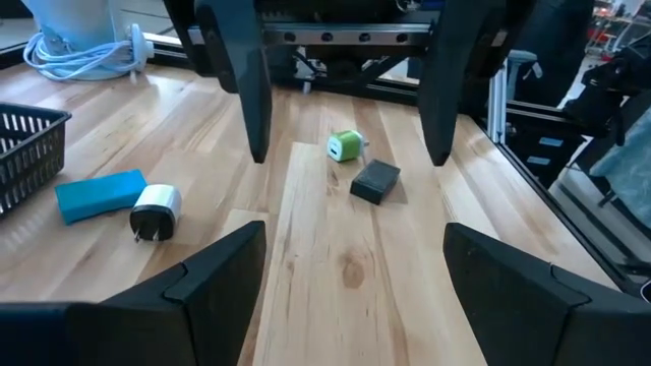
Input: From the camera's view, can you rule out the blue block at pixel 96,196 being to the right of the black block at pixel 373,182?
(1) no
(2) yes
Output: (2)
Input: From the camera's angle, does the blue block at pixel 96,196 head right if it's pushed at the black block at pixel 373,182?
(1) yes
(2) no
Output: (1)
